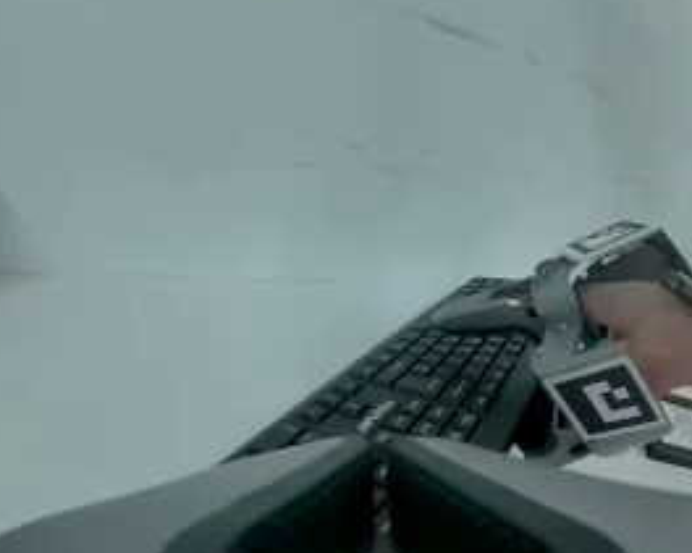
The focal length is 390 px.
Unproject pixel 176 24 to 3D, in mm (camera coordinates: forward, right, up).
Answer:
(276, -143, 204)

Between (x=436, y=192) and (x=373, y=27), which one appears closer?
(x=373, y=27)

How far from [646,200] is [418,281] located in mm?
492

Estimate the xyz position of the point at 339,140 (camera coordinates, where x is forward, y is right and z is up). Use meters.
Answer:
(0.381, -0.008, 0.137)

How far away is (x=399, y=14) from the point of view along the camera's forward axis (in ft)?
1.063

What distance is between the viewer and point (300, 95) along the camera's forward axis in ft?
1.127

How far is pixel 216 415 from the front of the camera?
28.3 cm

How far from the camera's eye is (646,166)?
56.1 centimetres

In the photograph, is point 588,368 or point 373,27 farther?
point 373,27

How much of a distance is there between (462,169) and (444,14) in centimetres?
17.8

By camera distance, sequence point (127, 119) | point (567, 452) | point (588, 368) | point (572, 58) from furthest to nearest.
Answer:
point (572, 58), point (127, 119), point (567, 452), point (588, 368)

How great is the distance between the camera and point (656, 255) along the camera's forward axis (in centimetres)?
22.6

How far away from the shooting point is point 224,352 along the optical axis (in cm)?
34.0

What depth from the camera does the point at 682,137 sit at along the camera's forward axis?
55.7 centimetres

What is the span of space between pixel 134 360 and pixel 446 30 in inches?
16.57

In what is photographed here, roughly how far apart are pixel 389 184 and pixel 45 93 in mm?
345

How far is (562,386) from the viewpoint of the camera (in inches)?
7.90

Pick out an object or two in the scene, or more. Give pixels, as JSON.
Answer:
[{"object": "keyboard", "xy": [420, 373]}]
